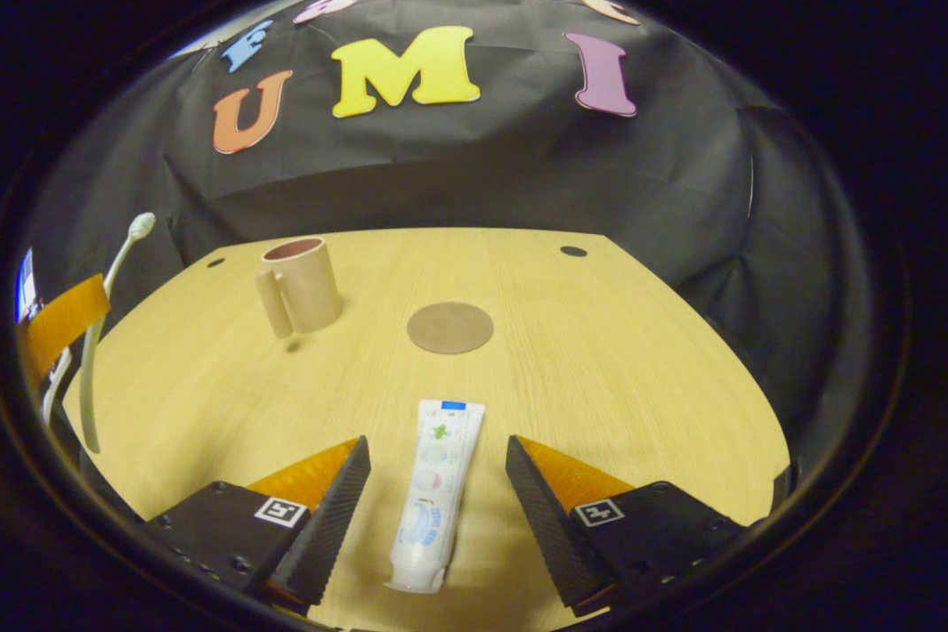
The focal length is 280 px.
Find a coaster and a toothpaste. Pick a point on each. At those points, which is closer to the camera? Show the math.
Coaster: pixel (449, 328), depth ≈ 27.7 cm
Toothpaste: pixel (437, 489), depth ≈ 13.6 cm
Depths: 13.6 < 27.7
Answer: toothpaste
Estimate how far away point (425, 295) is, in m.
0.335
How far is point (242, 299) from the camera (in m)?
0.367
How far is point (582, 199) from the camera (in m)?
0.523
